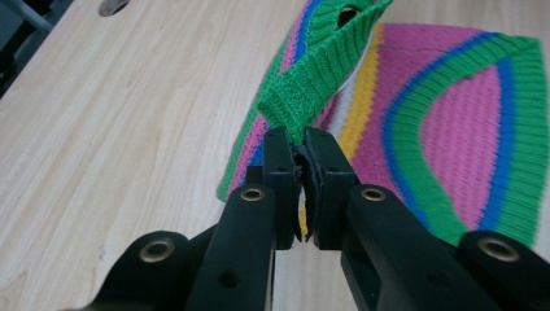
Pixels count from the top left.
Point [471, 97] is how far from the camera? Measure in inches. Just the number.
6.9

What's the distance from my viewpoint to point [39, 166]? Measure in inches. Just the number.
10.3

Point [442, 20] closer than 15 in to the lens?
Yes.

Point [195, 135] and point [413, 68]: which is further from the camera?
point [195, 135]

